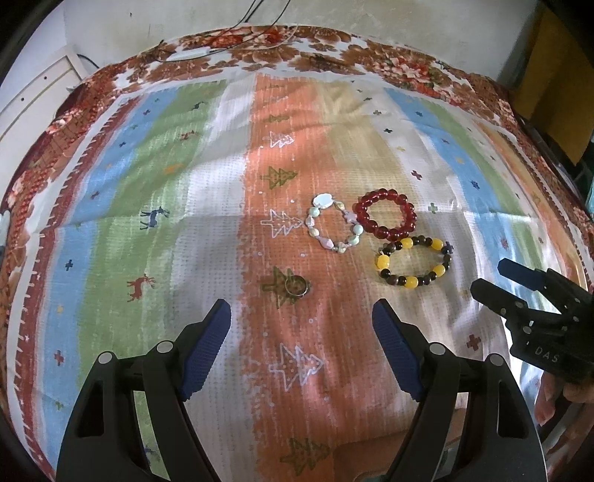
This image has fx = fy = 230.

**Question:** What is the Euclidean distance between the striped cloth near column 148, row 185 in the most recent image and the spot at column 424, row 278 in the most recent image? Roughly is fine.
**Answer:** ~13 inches

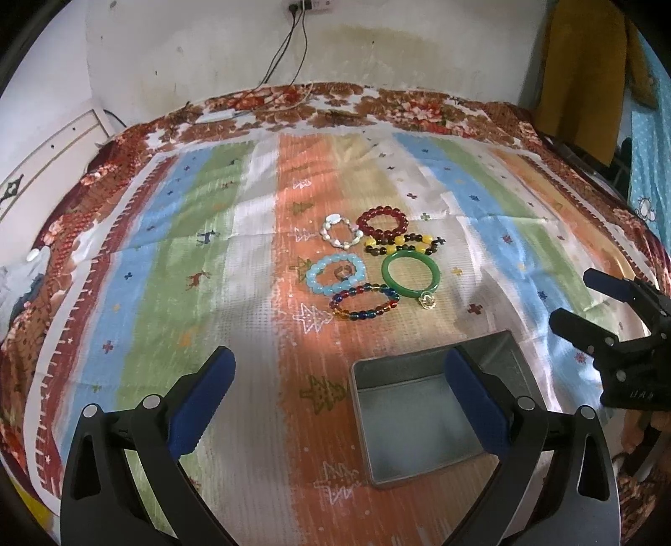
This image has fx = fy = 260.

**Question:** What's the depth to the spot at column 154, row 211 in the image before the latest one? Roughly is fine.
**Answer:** ~9 inches

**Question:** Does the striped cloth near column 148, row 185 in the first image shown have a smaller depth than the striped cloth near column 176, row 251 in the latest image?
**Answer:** yes

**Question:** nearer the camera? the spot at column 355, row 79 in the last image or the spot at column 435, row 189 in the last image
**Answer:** the spot at column 435, row 189 in the last image

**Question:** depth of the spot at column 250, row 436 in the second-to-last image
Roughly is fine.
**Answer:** ~5 inches

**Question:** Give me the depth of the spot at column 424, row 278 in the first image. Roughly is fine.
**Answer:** ~8 inches

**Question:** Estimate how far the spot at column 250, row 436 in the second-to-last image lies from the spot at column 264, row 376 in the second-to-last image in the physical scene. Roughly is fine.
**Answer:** ~2 inches

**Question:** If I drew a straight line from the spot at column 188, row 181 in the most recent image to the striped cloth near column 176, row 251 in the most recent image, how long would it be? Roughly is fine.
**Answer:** ~9 inches

